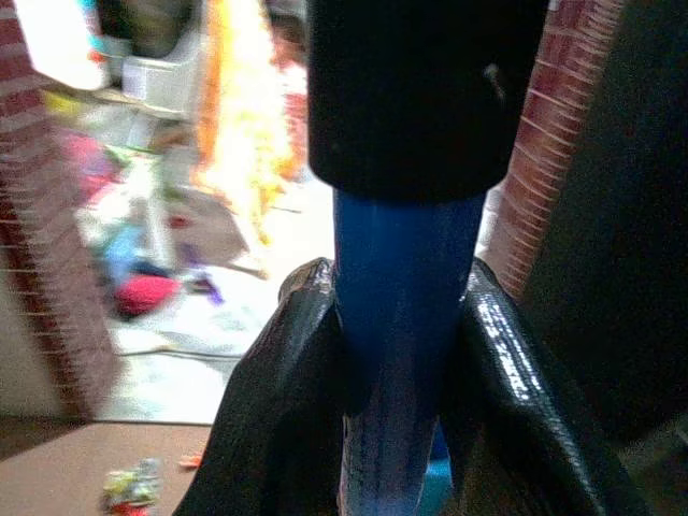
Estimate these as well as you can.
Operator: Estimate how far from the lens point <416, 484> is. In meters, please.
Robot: 0.098 metres
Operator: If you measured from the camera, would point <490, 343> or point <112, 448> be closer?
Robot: point <490, 343>
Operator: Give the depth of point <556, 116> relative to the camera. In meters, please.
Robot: 0.698 metres
